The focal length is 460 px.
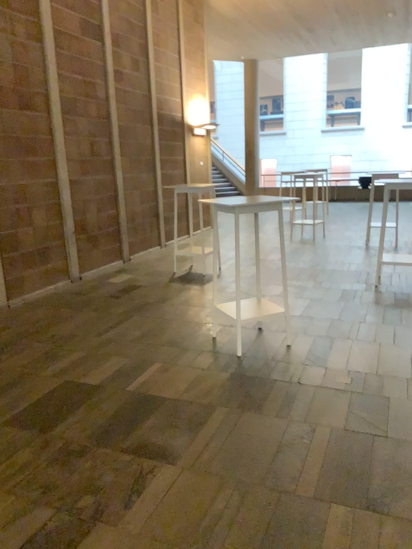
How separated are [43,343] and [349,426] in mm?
2588

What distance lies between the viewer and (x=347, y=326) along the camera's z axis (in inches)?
160

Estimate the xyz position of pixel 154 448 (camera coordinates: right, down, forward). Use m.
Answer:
(-0.28, 0.93, 2.44)

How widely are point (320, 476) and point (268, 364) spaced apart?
123 cm

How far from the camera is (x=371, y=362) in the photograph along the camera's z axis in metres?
3.34

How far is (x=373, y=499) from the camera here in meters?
2.01

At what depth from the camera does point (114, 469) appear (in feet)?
7.48

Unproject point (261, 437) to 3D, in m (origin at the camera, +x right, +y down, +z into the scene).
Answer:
(0.30, 0.90, 2.50)

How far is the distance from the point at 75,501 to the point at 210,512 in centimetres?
62

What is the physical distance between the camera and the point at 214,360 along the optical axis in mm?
3480

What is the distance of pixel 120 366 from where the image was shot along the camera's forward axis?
3.44 m

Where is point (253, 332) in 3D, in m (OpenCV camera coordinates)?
(0.40, 0.51, 3.94)

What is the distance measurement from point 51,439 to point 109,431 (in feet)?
1.04

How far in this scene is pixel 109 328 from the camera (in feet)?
13.8

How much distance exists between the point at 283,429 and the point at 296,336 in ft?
4.52

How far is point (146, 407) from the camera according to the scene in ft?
9.34

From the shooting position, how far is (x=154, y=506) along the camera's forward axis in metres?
2.04

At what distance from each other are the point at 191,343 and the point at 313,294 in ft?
5.58
